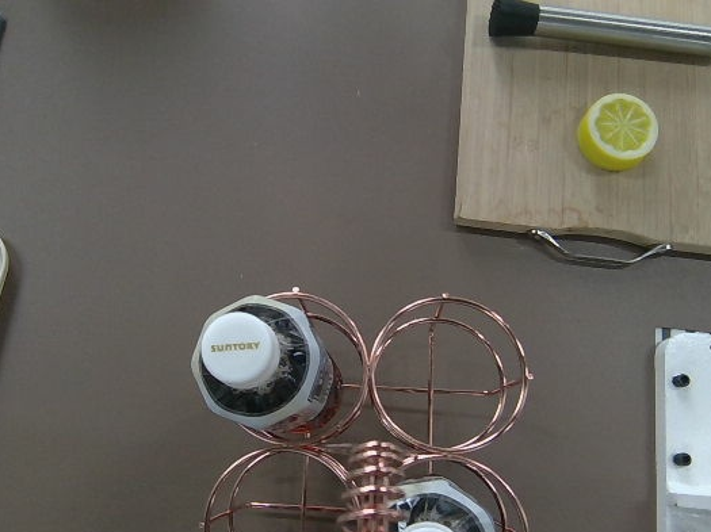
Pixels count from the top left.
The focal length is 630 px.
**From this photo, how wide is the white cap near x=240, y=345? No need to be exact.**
Roughly 0.04 metres.

